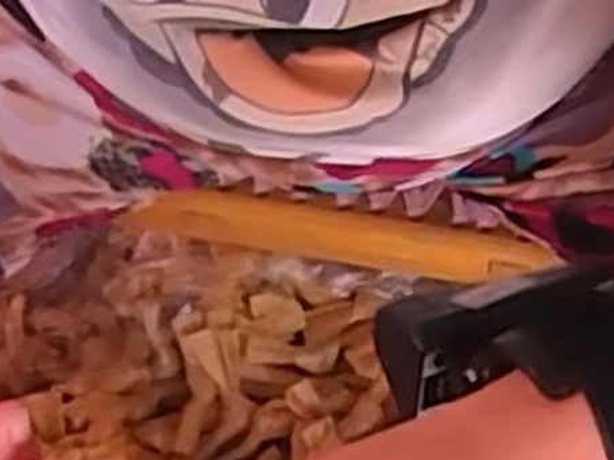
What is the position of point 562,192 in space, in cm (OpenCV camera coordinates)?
(10.2, -1.5, 42.2)

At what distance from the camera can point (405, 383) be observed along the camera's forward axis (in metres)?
0.294

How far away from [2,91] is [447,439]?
0.279 meters

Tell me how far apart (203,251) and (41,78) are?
18.7cm

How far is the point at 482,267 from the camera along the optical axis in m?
0.552

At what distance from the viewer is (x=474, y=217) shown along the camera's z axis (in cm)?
55.7

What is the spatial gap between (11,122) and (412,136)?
0.162 meters

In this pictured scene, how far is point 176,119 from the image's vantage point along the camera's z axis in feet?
1.354

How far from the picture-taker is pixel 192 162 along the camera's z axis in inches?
20.04

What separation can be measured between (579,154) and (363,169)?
0.295ft

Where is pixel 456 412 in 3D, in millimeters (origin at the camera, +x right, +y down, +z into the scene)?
(33, 40, 238)

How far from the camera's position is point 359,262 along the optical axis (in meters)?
0.571

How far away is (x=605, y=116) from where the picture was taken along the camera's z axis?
0.401 metres

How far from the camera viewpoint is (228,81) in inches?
15.34

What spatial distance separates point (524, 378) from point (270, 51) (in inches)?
7.34

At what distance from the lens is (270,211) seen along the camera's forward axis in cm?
57.9

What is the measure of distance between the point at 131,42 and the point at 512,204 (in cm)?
17.1

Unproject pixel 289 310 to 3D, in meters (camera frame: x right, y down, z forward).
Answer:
(-0.008, 0.044, 0.601)
